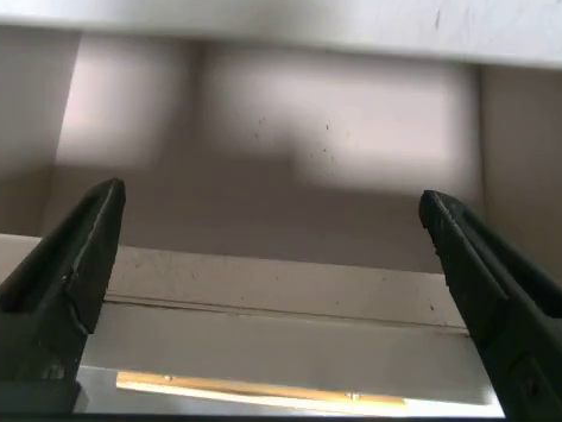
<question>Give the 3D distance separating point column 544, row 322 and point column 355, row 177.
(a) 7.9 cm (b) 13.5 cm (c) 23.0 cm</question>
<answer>(c)</answer>
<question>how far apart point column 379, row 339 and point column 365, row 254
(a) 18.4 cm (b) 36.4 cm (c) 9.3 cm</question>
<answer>(a)</answer>
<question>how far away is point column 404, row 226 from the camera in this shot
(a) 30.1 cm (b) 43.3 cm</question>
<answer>(a)</answer>
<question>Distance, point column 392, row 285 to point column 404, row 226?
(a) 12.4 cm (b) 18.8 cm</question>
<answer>(b)</answer>
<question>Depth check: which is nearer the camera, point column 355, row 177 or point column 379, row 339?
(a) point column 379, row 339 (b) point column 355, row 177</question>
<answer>(a)</answer>
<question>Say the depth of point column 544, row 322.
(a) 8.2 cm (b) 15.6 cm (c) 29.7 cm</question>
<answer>(a)</answer>
